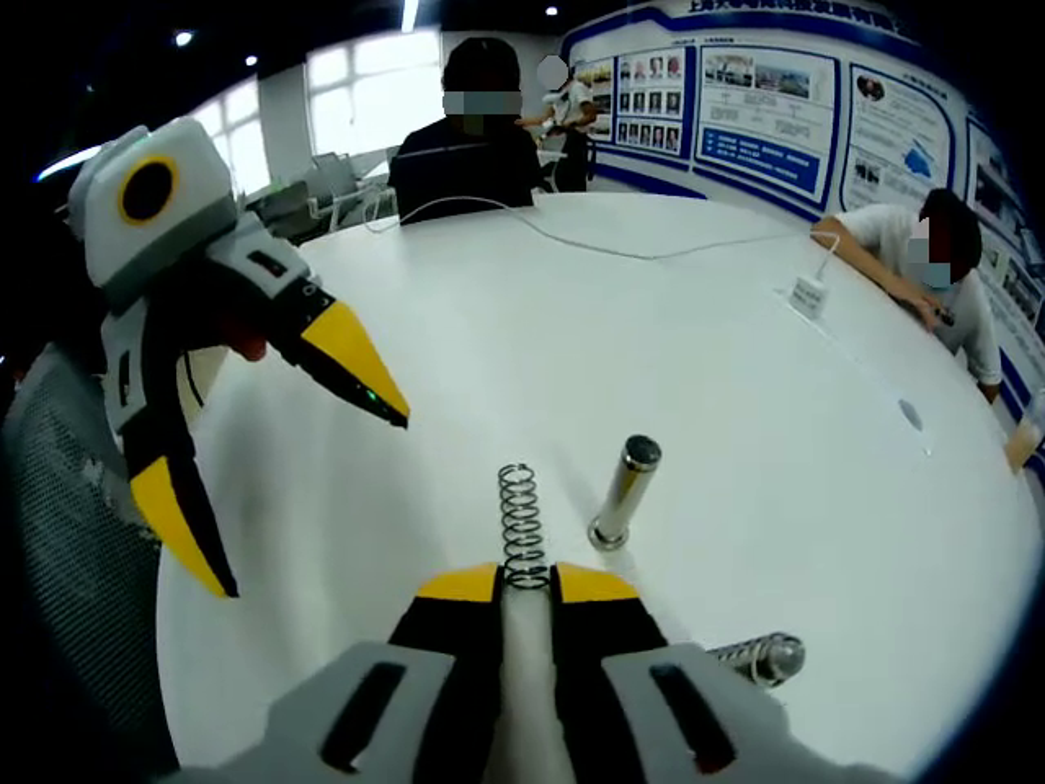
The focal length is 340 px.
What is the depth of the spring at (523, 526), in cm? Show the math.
Real size ≈ 1.6 cm
Endpoints: (503, 529), (542, 524)
Size in the image = √((542 − 503)² + (529 − 524)²) = 39 px
Distance = focal length × real size ÷ size in the image = 340 × 1.6 ÷ 39 = 13.9 cm
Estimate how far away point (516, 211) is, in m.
0.493
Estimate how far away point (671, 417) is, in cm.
17.9
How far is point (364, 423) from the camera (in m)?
0.178
